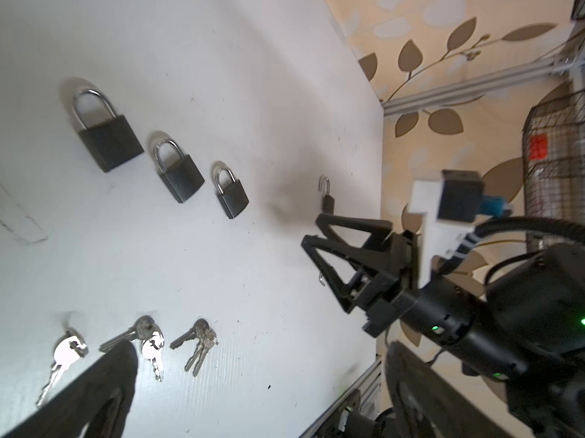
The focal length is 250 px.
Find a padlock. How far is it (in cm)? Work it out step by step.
Pixel: (110, 140)
Opposite edges: (81, 138), (121, 115)
Size in the image = sqrt((121 - 81)^2 + (138 - 115)^2) = 46 px
Physical size ≈ 3.0 cm
Depth = focal length * physical size / size in the image = 250 * 3.0 / 46 = 16.3 cm
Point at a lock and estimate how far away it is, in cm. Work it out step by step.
Pixel: (231, 196)
Opposite edges: (217, 167), (240, 212)
Size in the image = sqrt((240 - 217)^2 + (212 - 167)^2) = 51 px
Physical size ≈ 5.1 cm
Depth = focal length * physical size / size in the image = 250 * 5.1 / 51 = 25.0 cm
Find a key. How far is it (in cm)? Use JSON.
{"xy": [70, 350], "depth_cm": 16.3}
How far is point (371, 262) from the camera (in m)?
0.22
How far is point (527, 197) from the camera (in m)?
0.53
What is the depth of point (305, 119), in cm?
40.3
